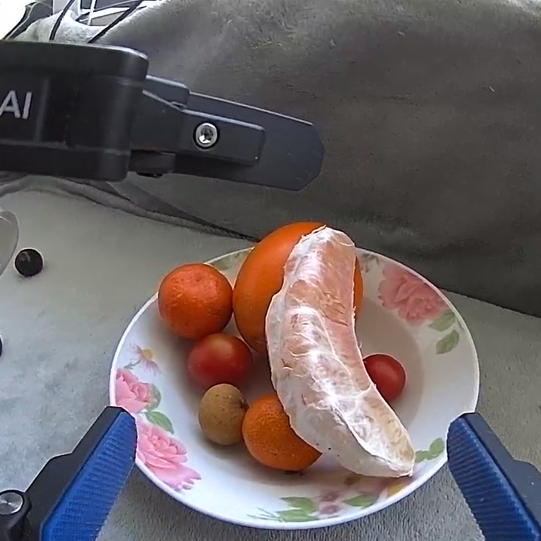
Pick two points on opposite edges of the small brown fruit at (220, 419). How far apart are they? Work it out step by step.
Real size: about 2.8 cm
Edges: (217, 444), (225, 384)
Size in pixels = sqrt((225 - 217)^2 + (444 - 384)^2) = 61 px
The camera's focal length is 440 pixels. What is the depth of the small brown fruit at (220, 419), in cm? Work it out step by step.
Depth = focal length * real size / size in pixels = 440 * 2.8 / 61 = 20.2 cm
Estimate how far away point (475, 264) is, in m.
0.261
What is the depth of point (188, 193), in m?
0.337
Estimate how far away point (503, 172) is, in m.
0.214
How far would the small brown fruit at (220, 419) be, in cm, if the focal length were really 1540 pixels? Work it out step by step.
Depth = focal length * real size / size in pixels = 1540 * 2.8 / 61 = 70.7 cm
